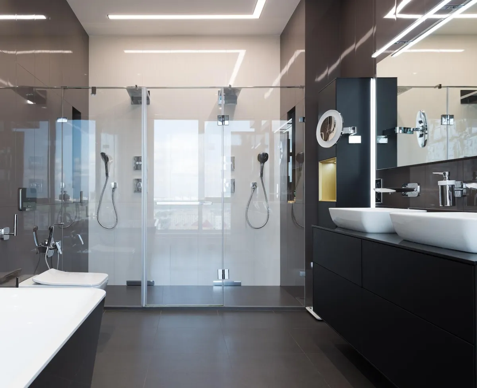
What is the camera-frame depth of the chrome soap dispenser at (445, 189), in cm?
204.7
